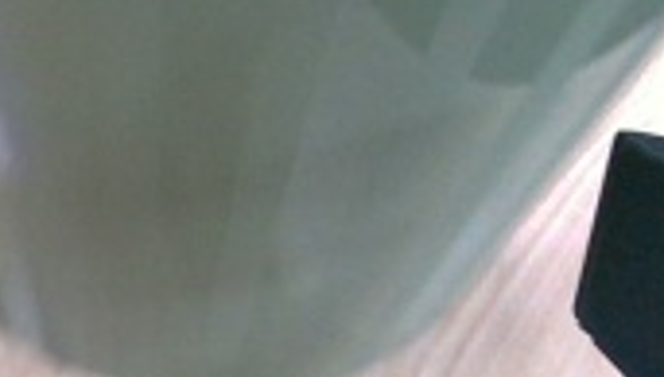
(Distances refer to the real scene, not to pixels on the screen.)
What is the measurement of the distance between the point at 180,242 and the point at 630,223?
0.069m

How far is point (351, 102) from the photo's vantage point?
116 millimetres

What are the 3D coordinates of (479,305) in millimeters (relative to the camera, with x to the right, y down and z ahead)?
(35, 29, 225)

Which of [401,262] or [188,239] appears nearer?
[188,239]

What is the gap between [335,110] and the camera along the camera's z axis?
0.116 meters

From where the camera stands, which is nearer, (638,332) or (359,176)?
(638,332)

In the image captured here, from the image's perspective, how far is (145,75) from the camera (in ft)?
0.351

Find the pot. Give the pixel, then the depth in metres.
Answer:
(289, 52), 0.105 metres

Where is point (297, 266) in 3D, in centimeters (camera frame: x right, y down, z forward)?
(-0.7, 1.4, 15.0)

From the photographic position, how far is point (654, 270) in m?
0.096

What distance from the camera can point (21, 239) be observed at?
0.478 feet

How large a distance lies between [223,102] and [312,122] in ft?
0.043

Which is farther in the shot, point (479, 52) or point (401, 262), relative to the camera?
point (401, 262)

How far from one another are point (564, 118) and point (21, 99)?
0.281 feet

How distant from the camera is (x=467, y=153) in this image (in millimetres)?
137

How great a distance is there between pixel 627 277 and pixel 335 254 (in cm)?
5.9

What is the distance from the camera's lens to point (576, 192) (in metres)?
0.256

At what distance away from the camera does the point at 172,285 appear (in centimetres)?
15.0
